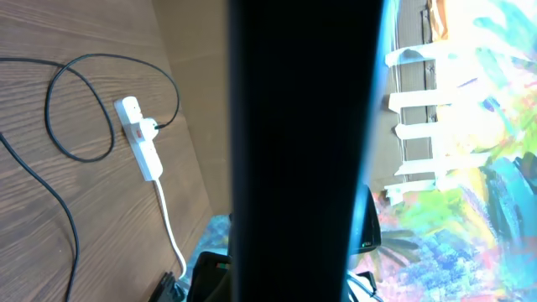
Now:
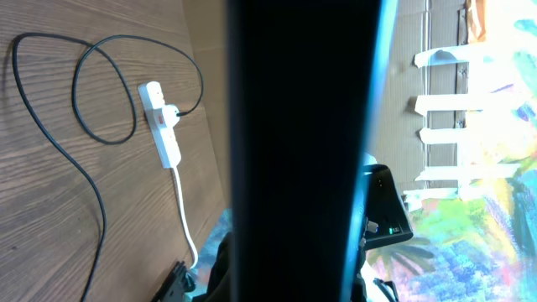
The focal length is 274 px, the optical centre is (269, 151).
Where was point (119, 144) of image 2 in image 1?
[98, 161]
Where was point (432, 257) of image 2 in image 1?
[417, 248]
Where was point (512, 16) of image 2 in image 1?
[471, 14]
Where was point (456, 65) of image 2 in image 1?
[424, 62]
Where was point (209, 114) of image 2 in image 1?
[190, 124]
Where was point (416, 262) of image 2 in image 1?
[402, 254]
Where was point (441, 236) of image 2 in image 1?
[424, 227]
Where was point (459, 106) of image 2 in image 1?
[429, 101]
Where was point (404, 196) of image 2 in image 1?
[385, 191]
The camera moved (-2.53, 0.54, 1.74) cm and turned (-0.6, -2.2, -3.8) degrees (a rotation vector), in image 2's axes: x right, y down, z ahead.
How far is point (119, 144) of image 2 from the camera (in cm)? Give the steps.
Same point in image 1: (98, 161)
Lens distortion: small
With the camera's turn undone = (98, 161) rotated by (0.6, 2.2, 3.8) degrees = (112, 147)
Disparity in x = 112 − 119 = -7 px, too small to triangulate
Depth ≈ 52.4 cm
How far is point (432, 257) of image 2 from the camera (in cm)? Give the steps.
Same point in image 1: (417, 248)
Lens distortion: small
With the camera's turn undone = (417, 248) rotated by (0.6, 2.2, 3.8) degrees = (423, 257)
Disparity in x = 423 − 432 = -9 px, too small to triangulate
Depth ≈ 102.1 cm
